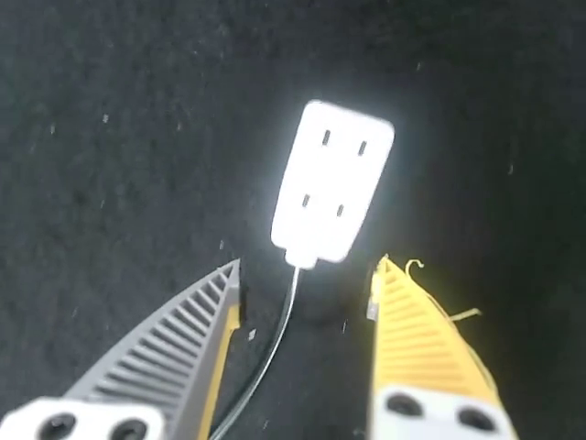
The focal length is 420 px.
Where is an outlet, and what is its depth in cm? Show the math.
Position in the image: (331, 187)
Opposite edges: (303, 268), (352, 111)
Apparent span = sqrt((352 - 303)^2 + (268 - 111)^2) = 164 px
Real span: about 6.3 cm
Distance from the camera = focal length * real span / apparent span = 420 * 6.3 / 164 = 16.1 cm
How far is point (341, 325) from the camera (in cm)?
17.1
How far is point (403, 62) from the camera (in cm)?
15.1
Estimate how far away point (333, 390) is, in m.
0.178
